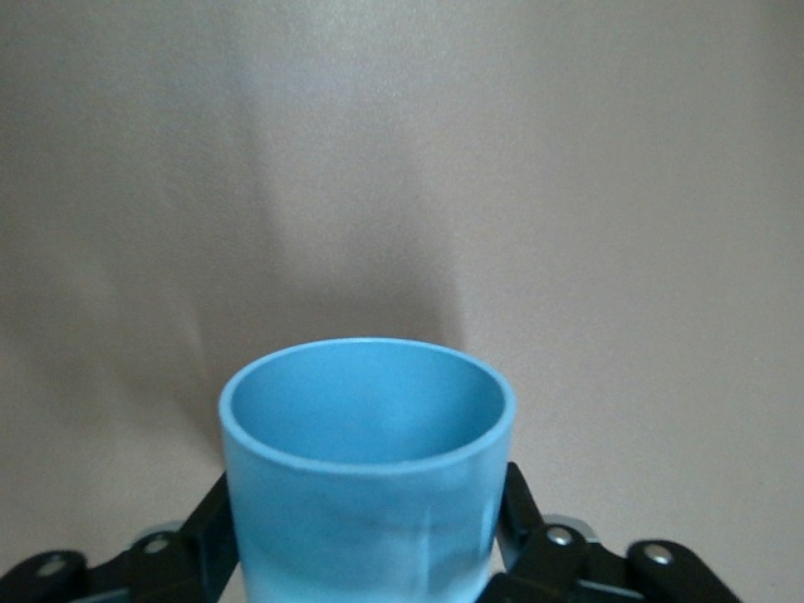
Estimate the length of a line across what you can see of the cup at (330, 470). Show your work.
Actual span ~ 6.6 cm
Edge pixels: (228, 470), (505, 470)
Apparent span = 505 - 228 = 277 px
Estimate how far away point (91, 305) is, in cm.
15.6
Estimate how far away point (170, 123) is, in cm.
15.3
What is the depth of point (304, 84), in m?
0.16
